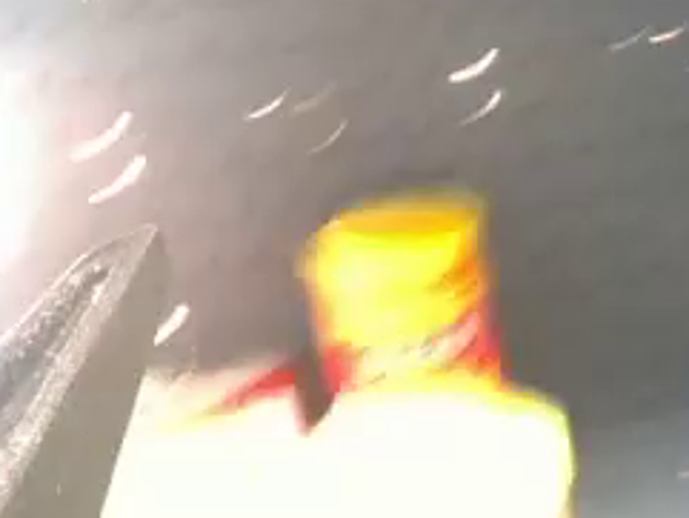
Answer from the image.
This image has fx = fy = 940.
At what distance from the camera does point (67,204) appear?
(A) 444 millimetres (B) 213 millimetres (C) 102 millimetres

A

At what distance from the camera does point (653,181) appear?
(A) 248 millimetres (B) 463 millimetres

B

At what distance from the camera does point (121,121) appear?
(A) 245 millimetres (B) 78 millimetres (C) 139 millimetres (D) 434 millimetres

D

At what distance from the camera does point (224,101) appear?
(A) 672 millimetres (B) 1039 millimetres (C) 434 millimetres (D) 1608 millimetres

C

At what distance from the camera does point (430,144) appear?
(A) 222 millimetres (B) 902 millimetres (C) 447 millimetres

C

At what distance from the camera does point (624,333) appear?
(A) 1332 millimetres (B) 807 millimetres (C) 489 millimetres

C

